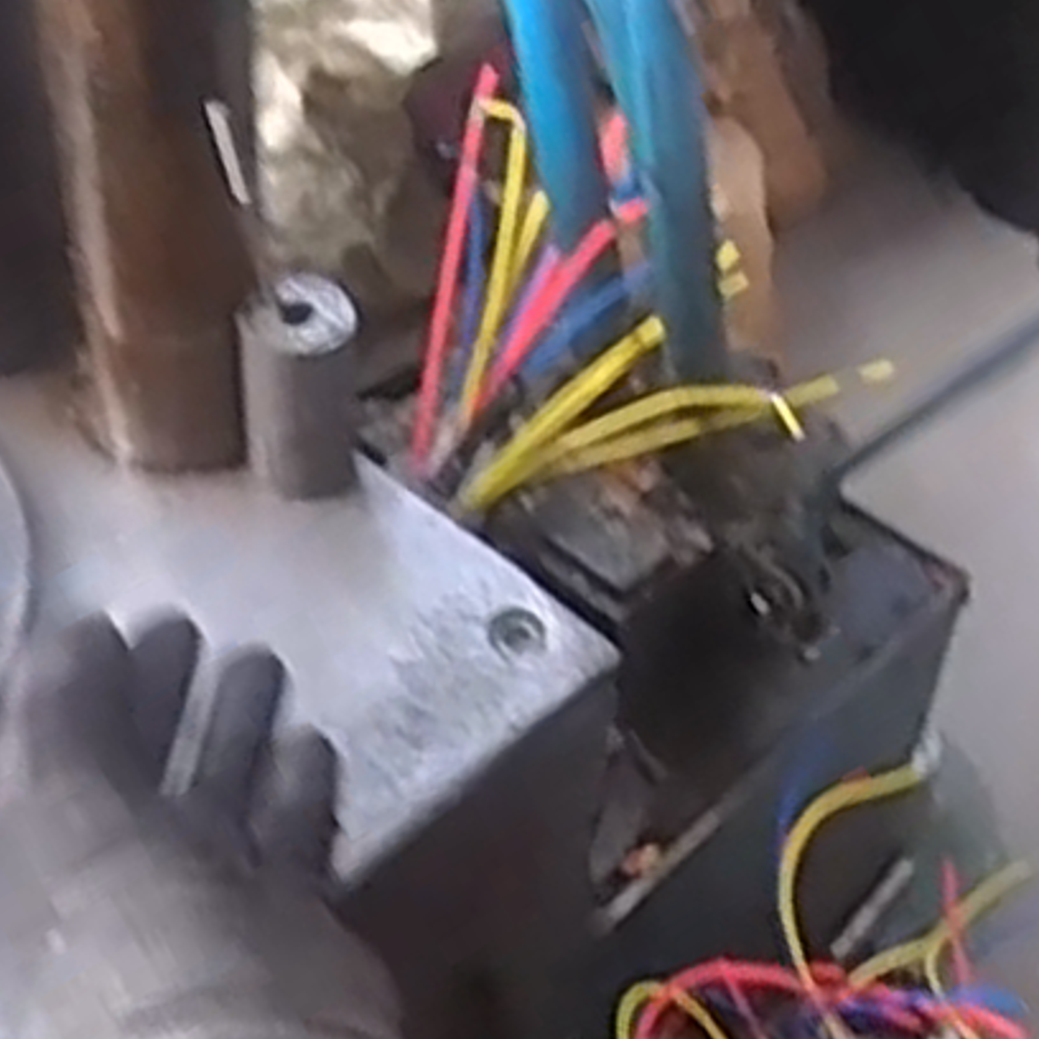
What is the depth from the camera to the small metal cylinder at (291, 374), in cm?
66.0
